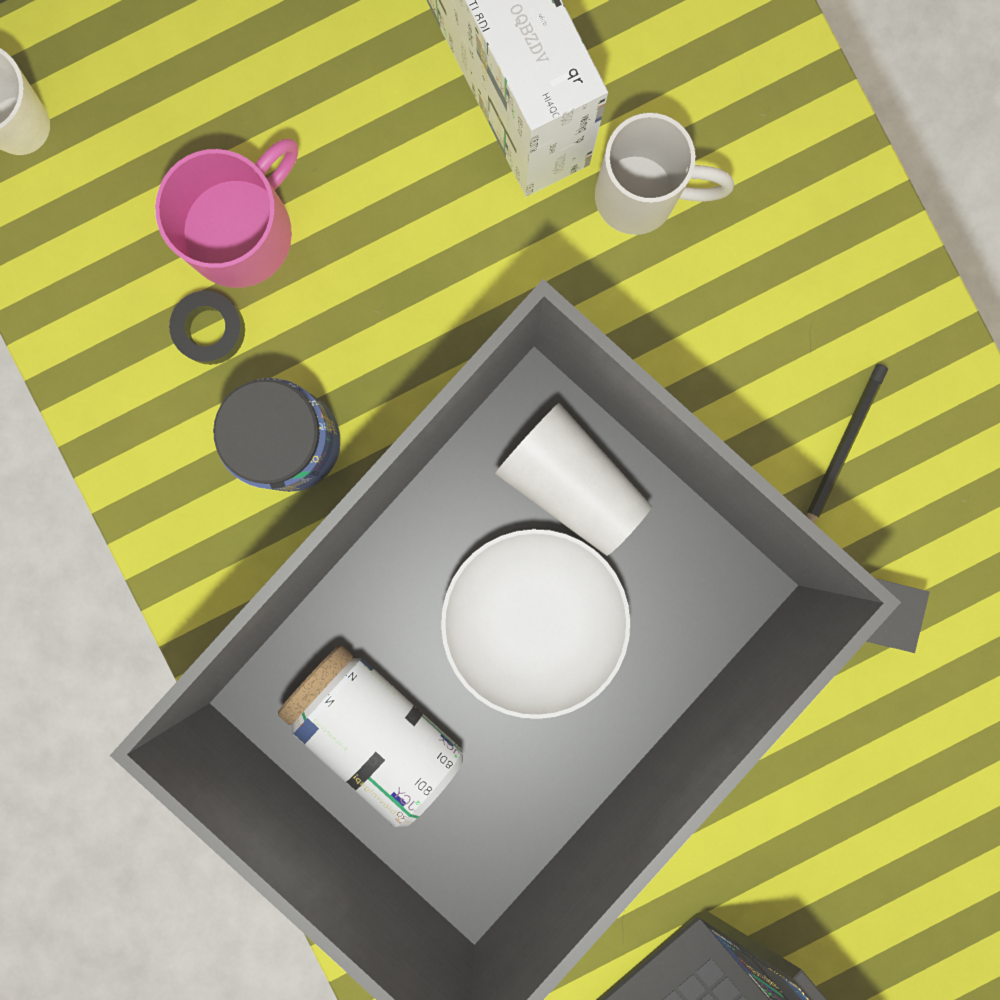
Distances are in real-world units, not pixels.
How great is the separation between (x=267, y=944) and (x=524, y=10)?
1283mm

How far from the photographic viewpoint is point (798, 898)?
3.193 ft

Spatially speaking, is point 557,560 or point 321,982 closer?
point 557,560

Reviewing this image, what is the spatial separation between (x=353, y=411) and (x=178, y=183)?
0.716 ft

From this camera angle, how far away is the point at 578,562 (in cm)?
95.6

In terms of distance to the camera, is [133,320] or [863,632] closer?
[863,632]

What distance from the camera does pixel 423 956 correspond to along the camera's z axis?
2.813ft

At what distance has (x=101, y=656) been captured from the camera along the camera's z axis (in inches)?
64.93

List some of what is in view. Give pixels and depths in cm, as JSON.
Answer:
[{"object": "jar", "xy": [276, 435], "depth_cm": 86.9}]

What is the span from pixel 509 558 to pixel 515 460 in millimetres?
91

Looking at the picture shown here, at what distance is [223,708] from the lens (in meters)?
0.973

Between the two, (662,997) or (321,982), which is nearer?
(662,997)

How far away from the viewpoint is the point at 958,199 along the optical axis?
1.662 metres

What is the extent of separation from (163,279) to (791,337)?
1.665 feet

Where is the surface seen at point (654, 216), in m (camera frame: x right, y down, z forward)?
(0.118, -0.216, 0.930)

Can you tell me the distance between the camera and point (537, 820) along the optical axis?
3.187 feet

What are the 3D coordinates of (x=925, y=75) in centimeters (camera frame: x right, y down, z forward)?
(58.0, -57.9, 166.5)

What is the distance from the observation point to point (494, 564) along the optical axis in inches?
37.76
